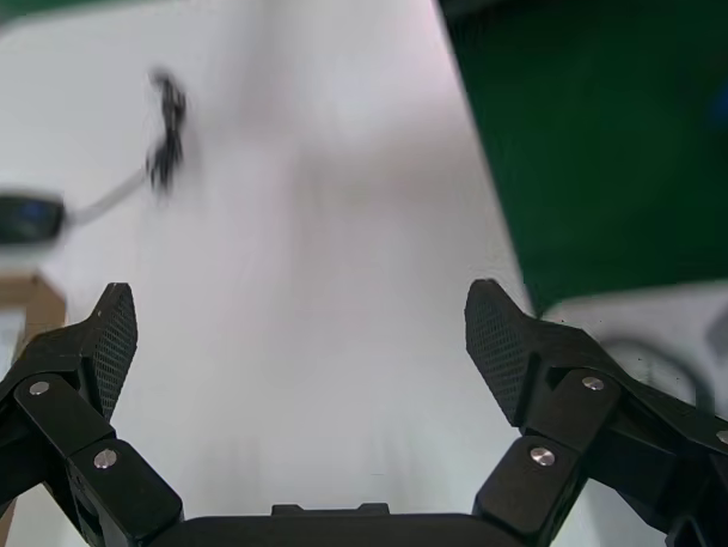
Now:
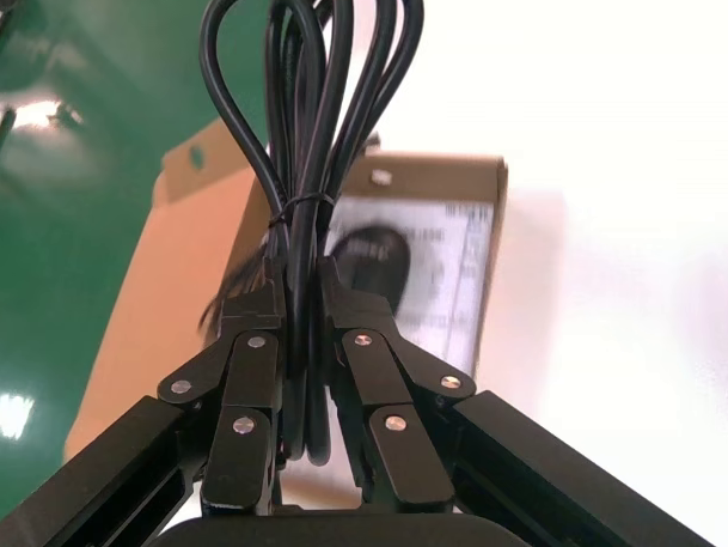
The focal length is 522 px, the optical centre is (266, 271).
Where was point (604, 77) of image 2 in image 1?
[138, 187]
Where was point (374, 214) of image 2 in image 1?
out of view
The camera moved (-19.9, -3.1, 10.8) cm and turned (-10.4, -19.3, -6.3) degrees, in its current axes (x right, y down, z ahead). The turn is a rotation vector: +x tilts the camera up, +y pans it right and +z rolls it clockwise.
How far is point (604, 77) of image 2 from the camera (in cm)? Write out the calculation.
Same point in image 1: (138, 187)
Lens distortion: small
With the camera's turn undone = (138, 187) rotated by (10.4, 19.3, 6.3) degrees = (330, 84)
Shift in x = 330 - 604 = -274 px
Pixels from centre = 330 - 266 = 64 px
Depth = (focal length * move right - pixels from centre * move ahead) / shift = (522 * (-19.9) - 64 * 10.8) / (-274) = (-10387.8 - 691.2) / (-274) = -11079 / (-274) = 40.4 cm
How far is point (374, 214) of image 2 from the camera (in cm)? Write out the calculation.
Same point in image 1: out of view, so can't triangulate
Estimated depth ~ 42.2 cm
